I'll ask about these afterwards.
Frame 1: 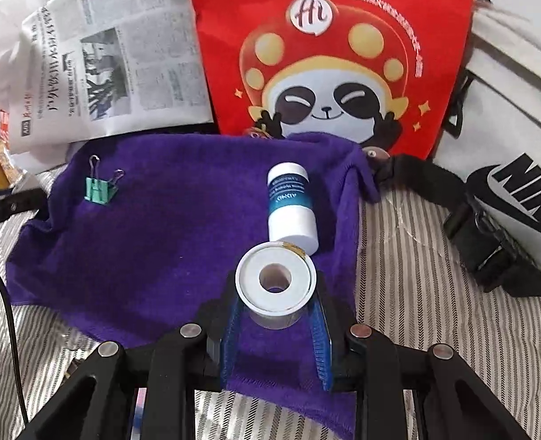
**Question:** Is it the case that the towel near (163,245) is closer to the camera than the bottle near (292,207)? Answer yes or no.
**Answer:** No

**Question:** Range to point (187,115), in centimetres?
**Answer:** About 26.3 cm

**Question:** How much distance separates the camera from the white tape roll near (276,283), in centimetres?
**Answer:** About 10.8 cm

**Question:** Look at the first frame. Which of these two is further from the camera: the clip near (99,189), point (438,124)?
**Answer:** The clip near (99,189)

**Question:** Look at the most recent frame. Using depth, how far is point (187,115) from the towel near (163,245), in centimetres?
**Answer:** About 13.6 cm

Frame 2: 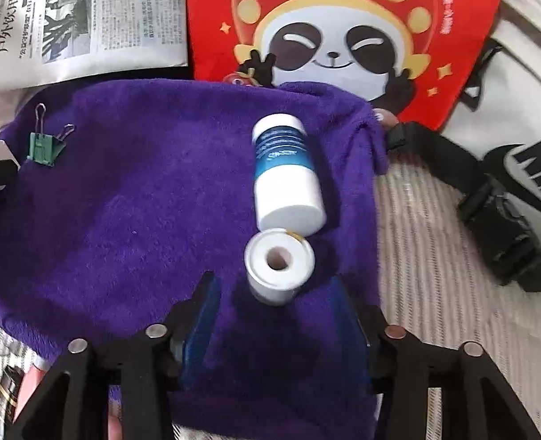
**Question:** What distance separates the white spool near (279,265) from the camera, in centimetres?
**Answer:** About 12.6 cm

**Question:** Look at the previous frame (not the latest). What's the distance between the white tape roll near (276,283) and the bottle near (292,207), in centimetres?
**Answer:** About 9.9 cm

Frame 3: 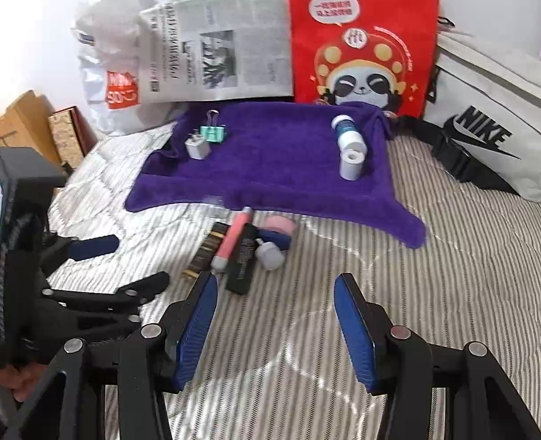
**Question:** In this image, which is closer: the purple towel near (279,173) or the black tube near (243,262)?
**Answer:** The black tube

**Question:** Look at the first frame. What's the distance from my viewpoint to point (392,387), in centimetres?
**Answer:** About 5.2 cm

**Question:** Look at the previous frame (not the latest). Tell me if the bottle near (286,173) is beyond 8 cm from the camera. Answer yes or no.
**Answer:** Yes

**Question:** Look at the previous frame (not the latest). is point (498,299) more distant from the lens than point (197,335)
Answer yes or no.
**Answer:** Yes

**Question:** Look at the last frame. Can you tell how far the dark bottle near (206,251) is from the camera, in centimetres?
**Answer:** About 29.6 cm

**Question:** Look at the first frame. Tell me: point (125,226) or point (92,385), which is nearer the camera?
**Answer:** Point (92,385)

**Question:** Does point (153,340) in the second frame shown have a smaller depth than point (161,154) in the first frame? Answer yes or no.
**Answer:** Yes

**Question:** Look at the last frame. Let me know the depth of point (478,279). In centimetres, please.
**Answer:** About 23.9 cm

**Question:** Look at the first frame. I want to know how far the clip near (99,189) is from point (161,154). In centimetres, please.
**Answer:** About 8.2 cm

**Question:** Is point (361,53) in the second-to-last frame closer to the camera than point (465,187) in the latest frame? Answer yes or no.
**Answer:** Yes

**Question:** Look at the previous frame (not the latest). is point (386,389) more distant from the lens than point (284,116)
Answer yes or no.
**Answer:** No

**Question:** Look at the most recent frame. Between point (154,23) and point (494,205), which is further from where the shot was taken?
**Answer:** Point (154,23)

